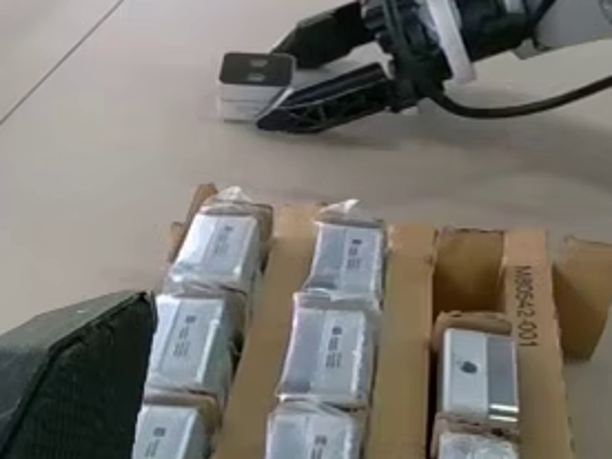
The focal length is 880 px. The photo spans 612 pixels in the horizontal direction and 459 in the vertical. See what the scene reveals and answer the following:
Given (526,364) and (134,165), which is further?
(134,165)

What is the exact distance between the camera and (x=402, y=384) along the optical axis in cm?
26.9

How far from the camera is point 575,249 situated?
31.0 cm

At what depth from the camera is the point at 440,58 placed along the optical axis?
0.420 m

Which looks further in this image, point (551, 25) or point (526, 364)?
point (551, 25)

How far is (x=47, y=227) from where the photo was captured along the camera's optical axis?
383mm

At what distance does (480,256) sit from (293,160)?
0.453 ft

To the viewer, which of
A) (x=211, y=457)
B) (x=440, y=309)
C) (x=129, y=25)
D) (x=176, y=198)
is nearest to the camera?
(x=211, y=457)

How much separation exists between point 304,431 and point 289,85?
248mm

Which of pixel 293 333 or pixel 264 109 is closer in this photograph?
pixel 293 333

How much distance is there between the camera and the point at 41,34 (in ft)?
1.757

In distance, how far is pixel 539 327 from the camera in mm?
286

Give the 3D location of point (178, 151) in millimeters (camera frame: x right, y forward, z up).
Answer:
(-61, 435, 37)

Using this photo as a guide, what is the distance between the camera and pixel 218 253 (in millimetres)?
305

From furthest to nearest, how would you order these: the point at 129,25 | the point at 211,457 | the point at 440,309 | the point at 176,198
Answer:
the point at 129,25, the point at 176,198, the point at 440,309, the point at 211,457

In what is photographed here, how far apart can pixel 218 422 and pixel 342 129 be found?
233 millimetres

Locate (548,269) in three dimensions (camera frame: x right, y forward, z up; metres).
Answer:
(0.086, 0.308, -0.015)

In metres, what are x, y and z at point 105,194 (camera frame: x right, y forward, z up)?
(-0.090, 0.404, 0.015)

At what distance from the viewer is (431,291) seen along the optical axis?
0.999ft

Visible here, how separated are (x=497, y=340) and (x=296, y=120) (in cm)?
21.1

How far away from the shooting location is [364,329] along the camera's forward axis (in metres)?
0.273

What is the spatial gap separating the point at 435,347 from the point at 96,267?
152 millimetres

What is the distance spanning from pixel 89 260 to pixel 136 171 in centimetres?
6.9
